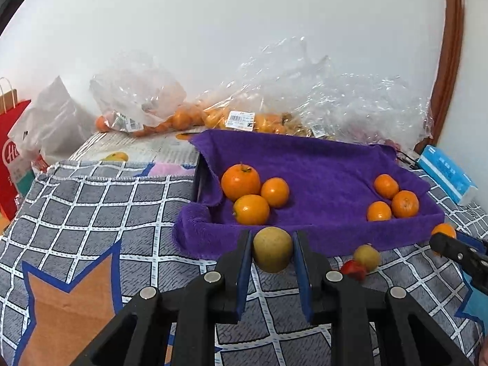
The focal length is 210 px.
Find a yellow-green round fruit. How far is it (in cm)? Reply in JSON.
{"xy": [273, 254], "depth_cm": 10.5}
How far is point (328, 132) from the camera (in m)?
0.42
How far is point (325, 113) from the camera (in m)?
0.41
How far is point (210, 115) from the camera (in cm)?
41.2
